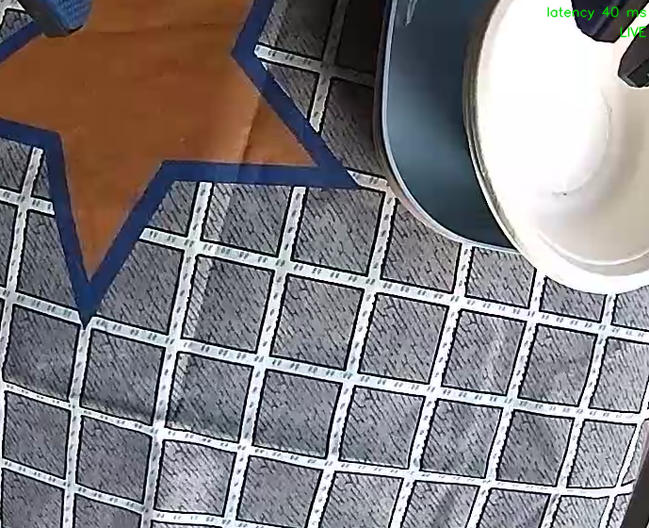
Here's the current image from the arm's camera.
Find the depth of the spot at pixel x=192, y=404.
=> approx. 24.4 cm
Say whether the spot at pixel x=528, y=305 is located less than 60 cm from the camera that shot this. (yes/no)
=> yes
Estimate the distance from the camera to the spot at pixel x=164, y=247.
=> approx. 23.4 cm
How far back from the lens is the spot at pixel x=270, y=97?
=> approx. 23.3 cm
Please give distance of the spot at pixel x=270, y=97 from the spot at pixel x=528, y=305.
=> approx. 14.7 cm
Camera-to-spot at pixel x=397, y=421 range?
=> approx. 25.6 cm
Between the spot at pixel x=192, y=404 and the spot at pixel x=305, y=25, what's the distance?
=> approx. 16.9 cm
